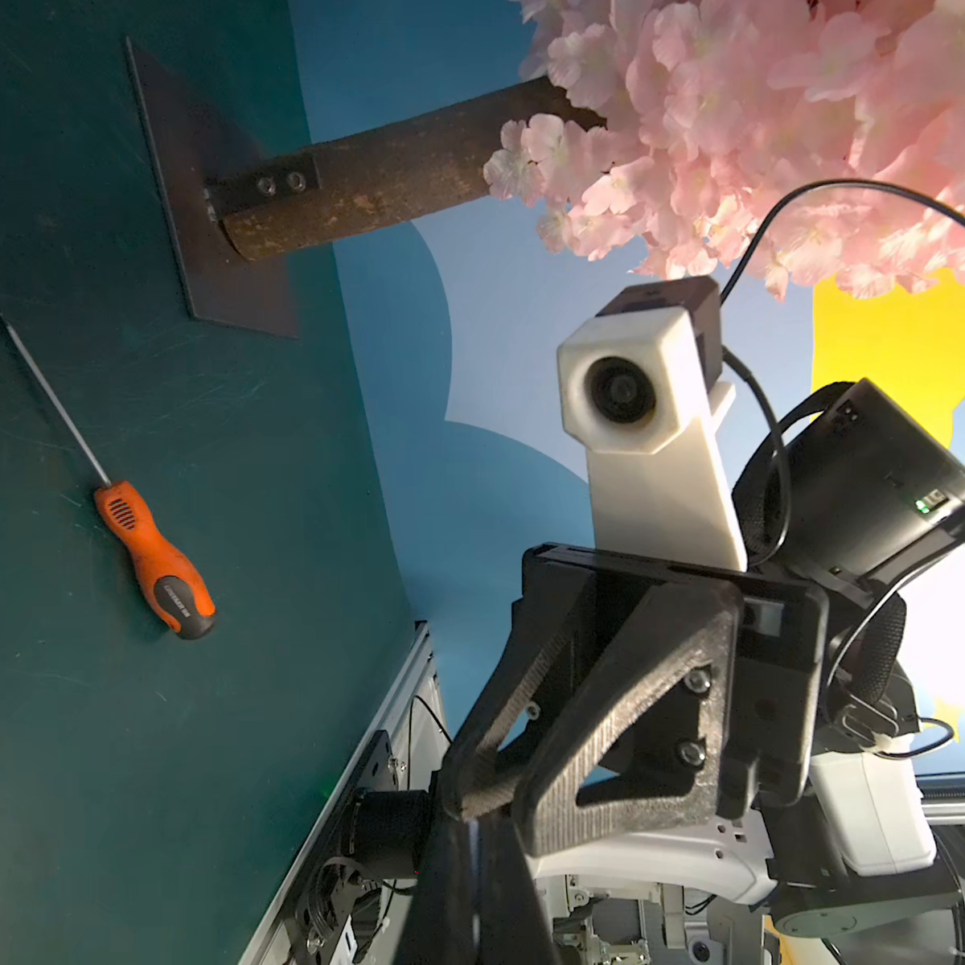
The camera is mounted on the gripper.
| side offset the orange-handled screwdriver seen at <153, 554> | left by 160 mm |
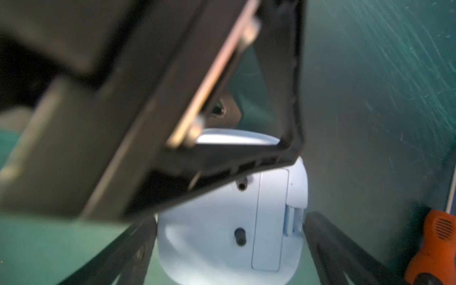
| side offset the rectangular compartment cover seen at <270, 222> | right by 20 mm |
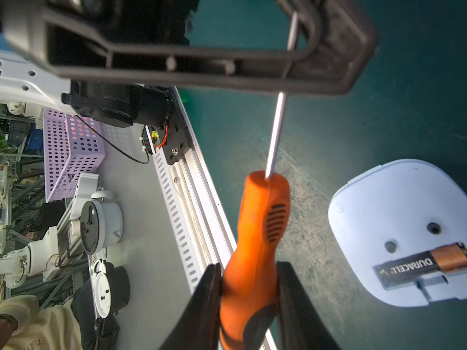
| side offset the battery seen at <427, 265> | right by 124 mm |
